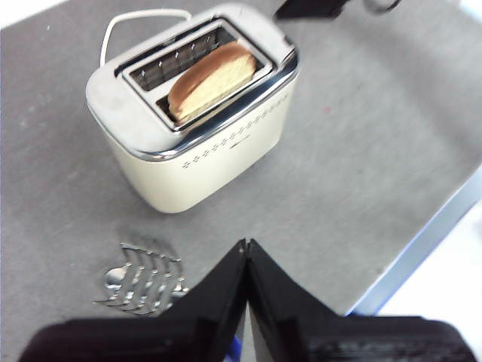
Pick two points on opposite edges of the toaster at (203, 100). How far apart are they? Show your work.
Actual size: about 21.8 cm
Opposite edges: (164, 31), (243, 170)
Size in the image = sqrt((243 - 164)^2 + (170 - 31)^2) = 160 px
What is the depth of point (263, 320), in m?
0.091
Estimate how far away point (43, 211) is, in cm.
50.1
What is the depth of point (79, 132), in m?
0.566
